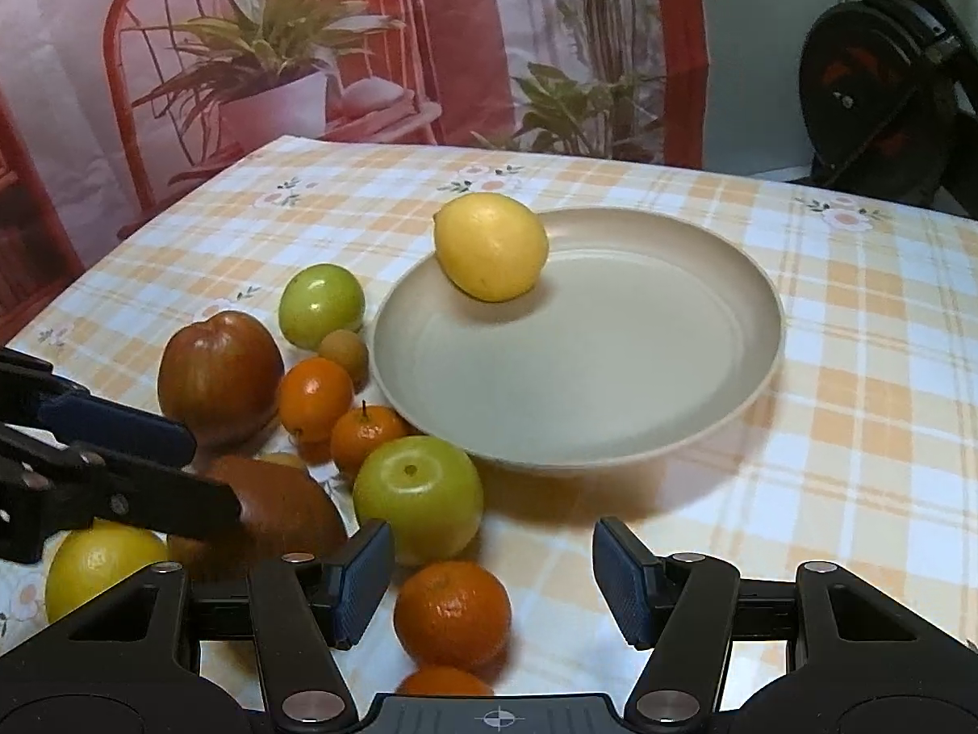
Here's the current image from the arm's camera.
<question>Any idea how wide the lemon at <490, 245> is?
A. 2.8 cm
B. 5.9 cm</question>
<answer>B</answer>
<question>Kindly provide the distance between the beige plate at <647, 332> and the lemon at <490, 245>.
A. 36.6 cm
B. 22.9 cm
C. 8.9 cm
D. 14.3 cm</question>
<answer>C</answer>
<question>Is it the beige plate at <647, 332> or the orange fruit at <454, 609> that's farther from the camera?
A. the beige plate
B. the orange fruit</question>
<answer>A</answer>
